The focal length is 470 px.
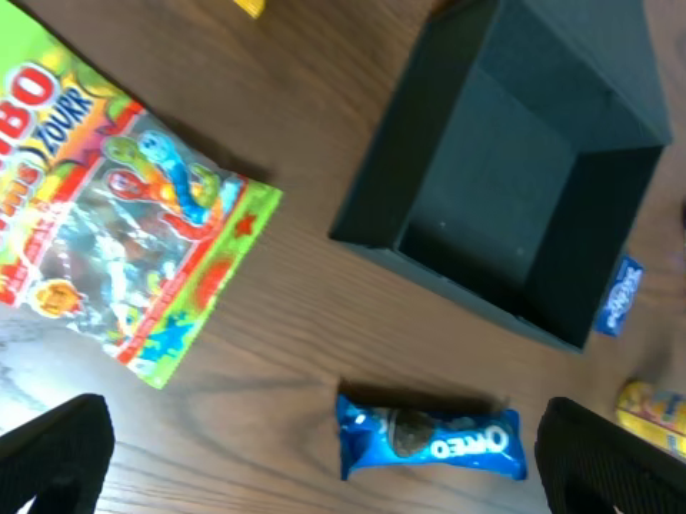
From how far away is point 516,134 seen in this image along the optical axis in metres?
0.400

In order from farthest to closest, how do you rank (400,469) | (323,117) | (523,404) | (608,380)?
(608,380), (523,404), (400,469), (323,117)

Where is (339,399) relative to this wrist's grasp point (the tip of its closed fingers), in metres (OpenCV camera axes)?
(0.002, 0.071, 0.247)

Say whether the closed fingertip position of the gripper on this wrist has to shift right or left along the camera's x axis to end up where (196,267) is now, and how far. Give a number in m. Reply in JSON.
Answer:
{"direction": "left", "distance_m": 0.082}

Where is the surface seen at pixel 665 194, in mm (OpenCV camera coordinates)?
(344, -67, 509)

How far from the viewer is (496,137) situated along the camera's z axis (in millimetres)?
390

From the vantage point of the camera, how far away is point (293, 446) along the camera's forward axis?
0.344 meters

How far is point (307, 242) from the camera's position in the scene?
1.073 ft

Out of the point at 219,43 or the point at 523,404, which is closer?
the point at 219,43

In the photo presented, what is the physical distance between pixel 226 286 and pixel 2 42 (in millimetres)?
179

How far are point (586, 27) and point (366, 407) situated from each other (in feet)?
0.980

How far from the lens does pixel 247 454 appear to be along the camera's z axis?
32.8 cm

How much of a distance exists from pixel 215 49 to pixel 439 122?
0.144 meters

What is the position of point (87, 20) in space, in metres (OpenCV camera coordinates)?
(-0.142, -0.132, 0.249)

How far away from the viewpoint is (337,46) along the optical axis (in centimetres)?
31.8

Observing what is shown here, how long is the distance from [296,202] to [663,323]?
1.530 feet

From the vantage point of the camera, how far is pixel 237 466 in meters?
0.325

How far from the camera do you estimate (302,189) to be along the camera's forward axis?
0.320 m

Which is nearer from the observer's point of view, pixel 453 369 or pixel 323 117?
pixel 323 117

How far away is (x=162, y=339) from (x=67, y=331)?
0.177 feet

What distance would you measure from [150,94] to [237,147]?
6.0cm

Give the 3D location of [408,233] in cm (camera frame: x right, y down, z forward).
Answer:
(4.9, -1.8, 36.1)

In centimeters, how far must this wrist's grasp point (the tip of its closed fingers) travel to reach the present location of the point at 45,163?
21.2

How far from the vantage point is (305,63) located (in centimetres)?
30.9

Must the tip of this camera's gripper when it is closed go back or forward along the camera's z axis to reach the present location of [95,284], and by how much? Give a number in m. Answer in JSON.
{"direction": "forward", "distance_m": 0.154}

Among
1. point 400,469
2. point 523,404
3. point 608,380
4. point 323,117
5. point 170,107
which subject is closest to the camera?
point 170,107
